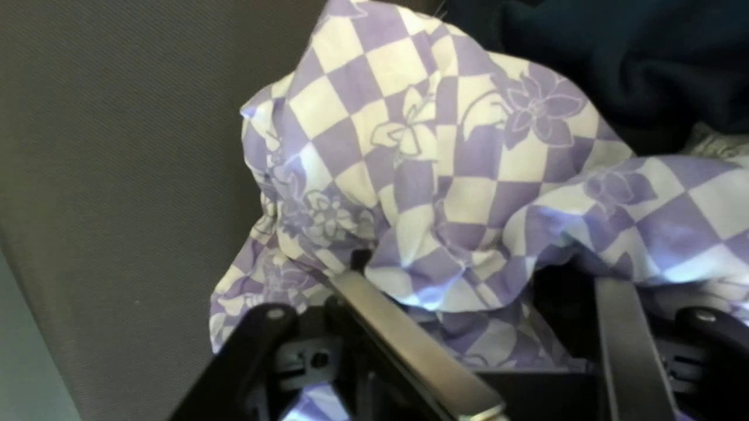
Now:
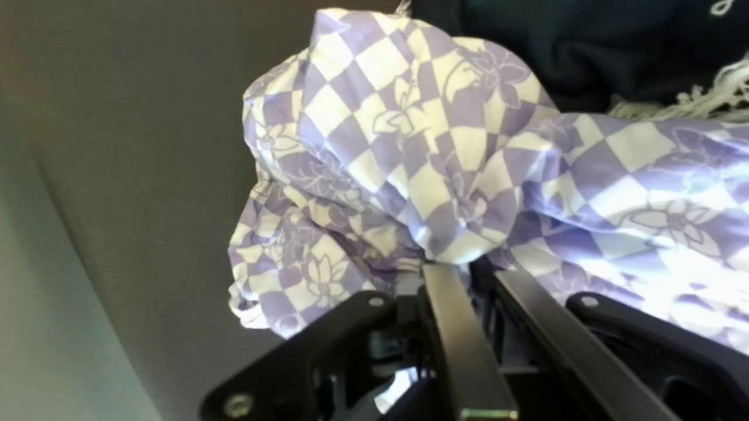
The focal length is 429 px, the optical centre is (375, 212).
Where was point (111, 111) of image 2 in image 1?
[76, 144]
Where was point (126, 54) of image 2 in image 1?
[96, 76]
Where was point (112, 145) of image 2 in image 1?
[77, 186]
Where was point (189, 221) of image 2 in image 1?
[172, 277]
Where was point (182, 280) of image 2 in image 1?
[162, 350]
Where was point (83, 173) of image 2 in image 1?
[39, 220]
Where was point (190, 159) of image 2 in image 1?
[174, 202]
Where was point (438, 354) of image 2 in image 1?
on the gripper
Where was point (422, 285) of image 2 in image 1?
on the gripper
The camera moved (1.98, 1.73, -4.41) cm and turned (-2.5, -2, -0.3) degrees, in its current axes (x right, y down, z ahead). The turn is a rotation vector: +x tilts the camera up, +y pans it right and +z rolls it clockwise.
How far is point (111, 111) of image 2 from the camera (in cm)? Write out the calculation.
Same point in image 1: (76, 144)
Lens distortion: small
Without the rotation = (76, 144) rotated by (2.5, 2, 0.3) degrees = (96, 125)
Parallax in x = 96 - 111 = -15 px
Pixels from centre = 96 - 375 = -279 px
Depth = (focal length * move right - pixels from centre * move ahead) / parallax = (429 * 1.98 - (-279) * (-4.41)) / (-15) = (849.42 - 1230.39) / (-15) = -380.97 / (-15) = 25.4 cm
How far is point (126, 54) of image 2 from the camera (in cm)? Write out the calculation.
Same point in image 1: (96, 76)
Lens distortion: small
Without the rotation = (96, 76) rotated by (2.5, 2, 0.3) degrees = (114, 57)
Parallax in x = 114 - 126 = -12 px
Pixels from centre = 114 - 375 = -261 px
Depth = (focal length * move right - pixels from centre * move ahead) / parallax = (429 * 1.98 - (-261) * (-4.41)) / (-12) = (849.42 - 1151.01) / (-12) = -301.59 / (-12) = 25.1 cm
